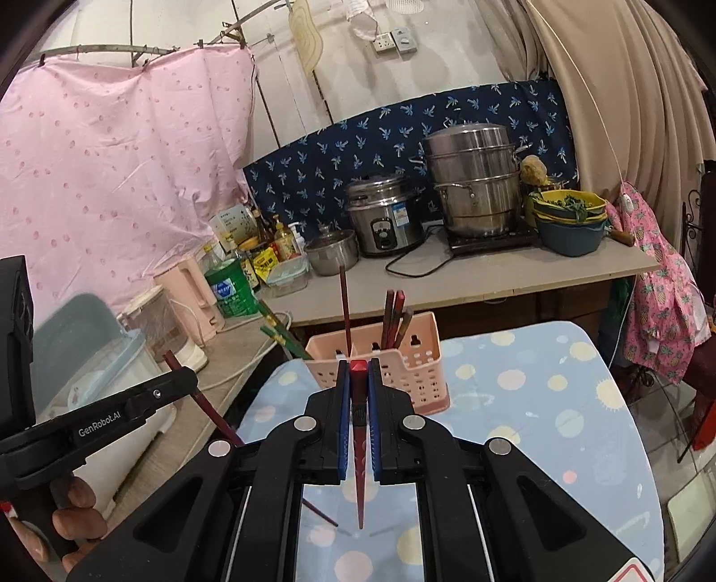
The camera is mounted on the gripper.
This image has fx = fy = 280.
Tell me the distance from the viewpoint to the spot at pixel <327, 424>.
Answer: approx. 8.1 cm
Camera distance of the spot at pixel <303, 517>?
Answer: approx. 29.0 cm
The spot at pixel <470, 169>: less than 100 cm from camera? Return a boolean.
Answer: true
I need to know: is the spot at pixel <257, 404> over 90 cm from the camera? Return a boolean.
Answer: false
From this vantage point, how far off is the spot at pixel <275, 139>?
Answer: approx. 113.6 cm
